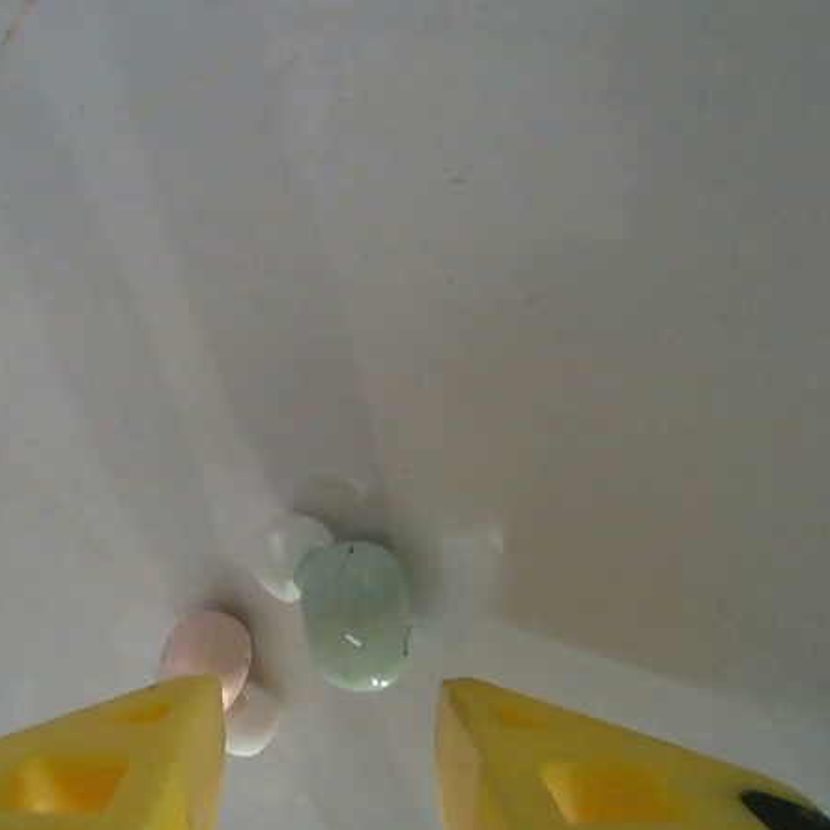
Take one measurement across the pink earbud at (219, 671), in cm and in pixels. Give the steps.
Actual size ≈ 2.6 cm
Edge pixels: (174, 625), (276, 729)
Size in the image = √((276 − 174)² + (729 − 625)²) = 146 px
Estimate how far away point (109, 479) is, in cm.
12.3
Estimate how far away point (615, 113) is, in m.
0.07
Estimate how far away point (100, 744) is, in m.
0.07
